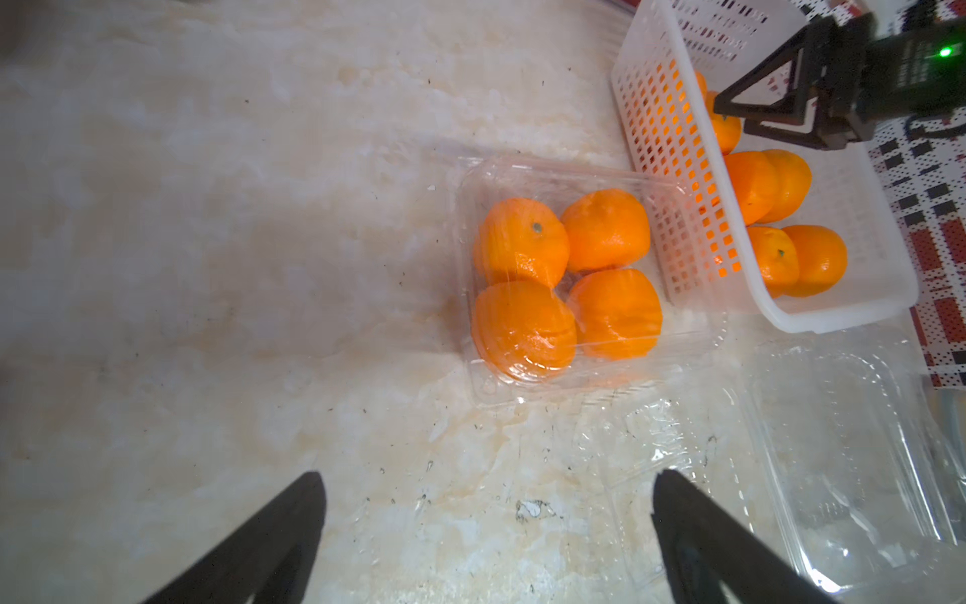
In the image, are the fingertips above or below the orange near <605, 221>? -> below
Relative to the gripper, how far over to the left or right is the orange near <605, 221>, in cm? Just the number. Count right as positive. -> 9.0
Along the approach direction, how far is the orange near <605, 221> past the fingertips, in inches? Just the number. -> 7.6
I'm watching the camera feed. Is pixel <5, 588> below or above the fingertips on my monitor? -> below
